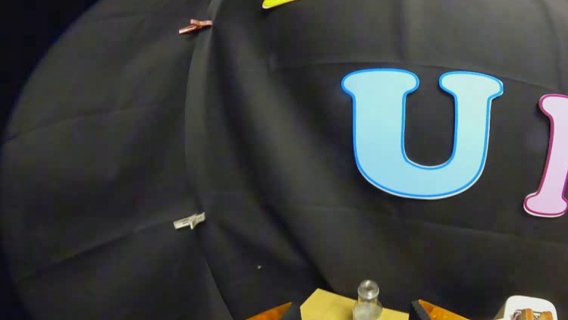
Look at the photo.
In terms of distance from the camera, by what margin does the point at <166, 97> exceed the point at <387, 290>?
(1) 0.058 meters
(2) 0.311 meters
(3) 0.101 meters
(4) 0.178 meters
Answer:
4
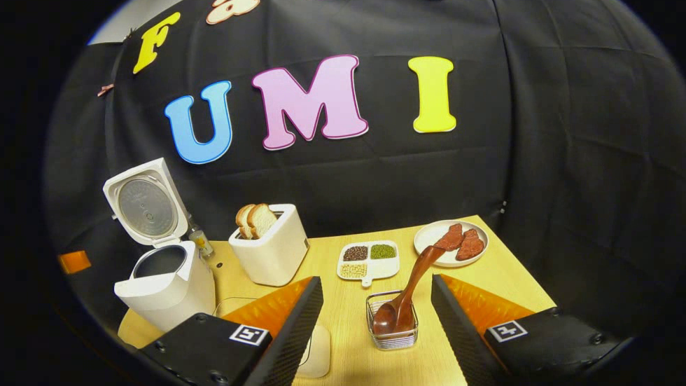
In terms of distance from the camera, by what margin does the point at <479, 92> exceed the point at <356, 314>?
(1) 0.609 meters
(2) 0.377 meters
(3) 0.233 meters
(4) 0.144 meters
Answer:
3
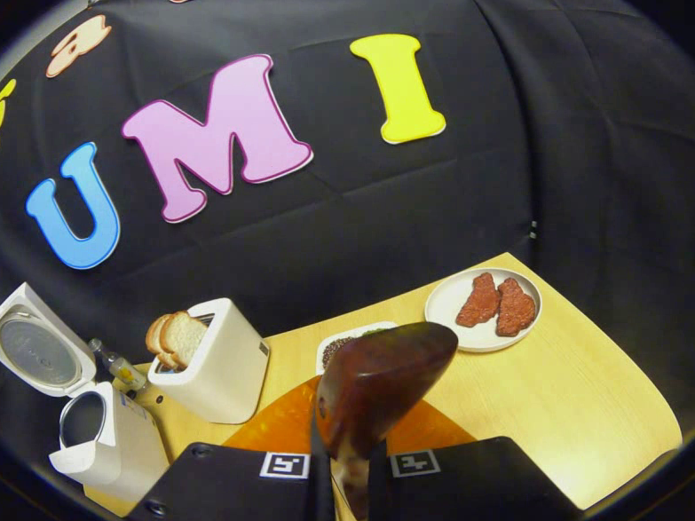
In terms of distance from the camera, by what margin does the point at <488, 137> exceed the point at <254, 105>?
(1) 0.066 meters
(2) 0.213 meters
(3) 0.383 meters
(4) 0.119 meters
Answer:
4
